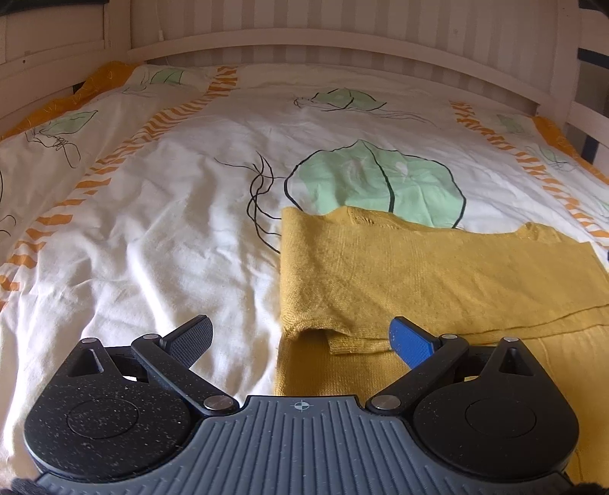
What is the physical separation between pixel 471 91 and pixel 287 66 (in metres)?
0.728

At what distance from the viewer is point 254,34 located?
2.529 feet

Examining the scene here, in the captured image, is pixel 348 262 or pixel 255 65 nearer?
pixel 348 262

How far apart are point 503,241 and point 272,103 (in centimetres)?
62.1

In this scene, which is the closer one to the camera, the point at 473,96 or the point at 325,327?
the point at 325,327

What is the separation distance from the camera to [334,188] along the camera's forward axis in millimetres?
317

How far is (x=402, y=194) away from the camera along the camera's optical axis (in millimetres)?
311

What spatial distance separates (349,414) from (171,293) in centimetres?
16.3

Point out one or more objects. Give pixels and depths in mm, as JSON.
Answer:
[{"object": "mustard-yellow knit garment", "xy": [438, 274], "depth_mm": 201}, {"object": "bed cover", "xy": [171, 236], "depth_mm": 231}]

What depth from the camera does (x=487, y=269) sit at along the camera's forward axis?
20.3cm

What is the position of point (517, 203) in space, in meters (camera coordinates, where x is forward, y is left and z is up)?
(0.314, -0.309, 0.071)

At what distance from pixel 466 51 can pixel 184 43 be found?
1075 millimetres

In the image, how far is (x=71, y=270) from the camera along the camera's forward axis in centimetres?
18.8

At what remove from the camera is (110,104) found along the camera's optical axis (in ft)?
1.493

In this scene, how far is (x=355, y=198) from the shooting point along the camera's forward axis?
306mm

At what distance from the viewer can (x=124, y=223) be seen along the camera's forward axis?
24.8cm

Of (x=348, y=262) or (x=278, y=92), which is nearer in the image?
(x=348, y=262)

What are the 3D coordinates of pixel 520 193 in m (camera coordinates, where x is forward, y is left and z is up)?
(0.327, -0.331, 0.092)
